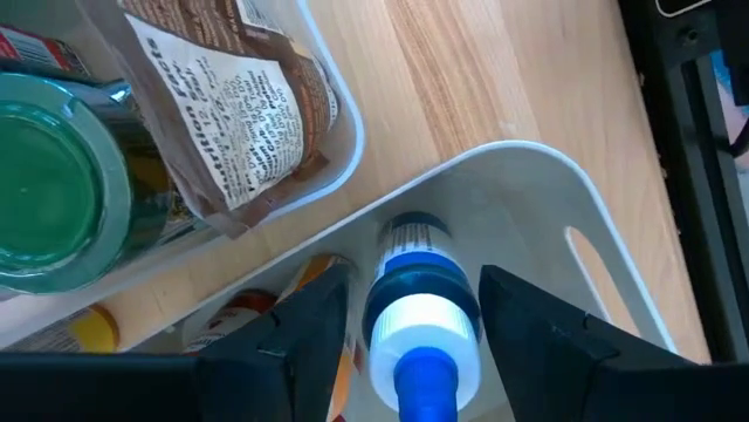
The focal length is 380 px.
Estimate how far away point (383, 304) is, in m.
0.099
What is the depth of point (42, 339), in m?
0.167
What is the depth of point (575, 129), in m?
0.177
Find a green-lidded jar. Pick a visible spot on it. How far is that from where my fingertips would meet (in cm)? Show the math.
Where the fingertips would meet: pixel (413, 281), depth: about 11.0 cm
Green-lidded jar: pixel (48, 192), depth: about 7.6 cm
Ahead = object depth - fingertip depth = 7.6 - 11.0 = -3.4 cm
Right of the fingertips: about -7.7 cm
Down from the fingertips: about -2.4 cm
Distance = sqrt(ahead^2 + right^2 + down^2) = sqrt((-3.4)^2 + (-7.7)^2 + (-2.4)^2) = 8.8 cm
